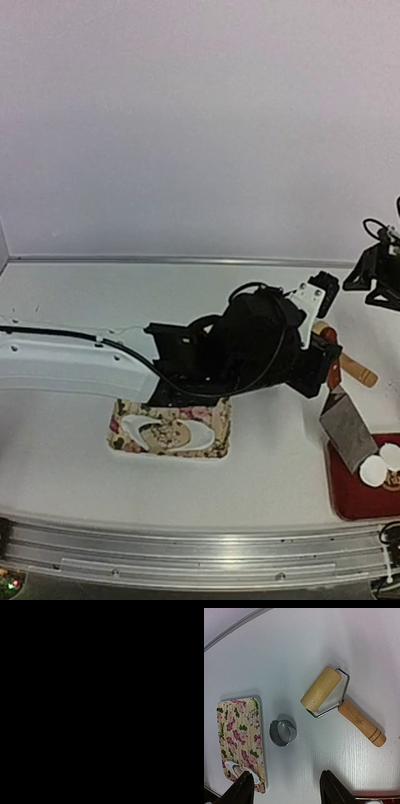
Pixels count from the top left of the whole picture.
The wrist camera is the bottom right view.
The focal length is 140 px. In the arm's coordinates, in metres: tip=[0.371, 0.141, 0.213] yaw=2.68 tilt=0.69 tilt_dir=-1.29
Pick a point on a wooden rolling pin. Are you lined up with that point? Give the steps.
Wooden rolling pin: pixel (321, 689)
Where the gripper would land, going straight down: (339, 732)
Offset right in the image ~ -0.027 m
Offset up in the image ~ 0.088 m
Image right, in the arm's axes = (cos(yaw), sin(yaw)) = (cos(2.68), sin(2.68)) = (-0.895, 0.445)
Image up, in the arm's axes = (-sin(yaw), cos(yaw)) = (-0.445, -0.895)
Move = offset right * image right + offset up * image up = -0.027 * (-0.895, 0.445) + 0.088 * (-0.445, -0.895) = (-0.015, -0.091) m
Target = tip + move = (0.371, 0.141) + (-0.015, -0.091) = (0.356, 0.050) m
Distance to move = sqrt((-0.015)**2 + (-0.091)**2) = 0.092 m
Lined up (within 0.02 m)? 0.092 >= 0.02, so no
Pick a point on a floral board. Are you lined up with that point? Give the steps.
Floral board: pixel (240, 735)
Where the gripper would land, going straight down: (339, 732)
Offset right in the image ~ -0.297 m
Offset up in the image ~ -0.031 m
Image right, in the arm's axes = (cos(yaw), sin(yaw)) = (cos(2.68), sin(2.68)) = (-0.895, 0.445)
Image up, in the arm's axes = (-sin(yaw), cos(yaw)) = (-0.445, -0.895)
Move = offset right * image right + offset up * image up = -0.297 * (-0.895, 0.445) + (-0.031) * (-0.445, -0.895) = (0.280, -0.104) m
Target = tip + move = (0.371, 0.141) + (0.280, -0.104) = (0.651, 0.037) m
Distance to move = sqrt(0.280**2 + (-0.104)**2) = 0.299 m
Lined up (within 0.02 m)? 0.299 >= 0.02, so no
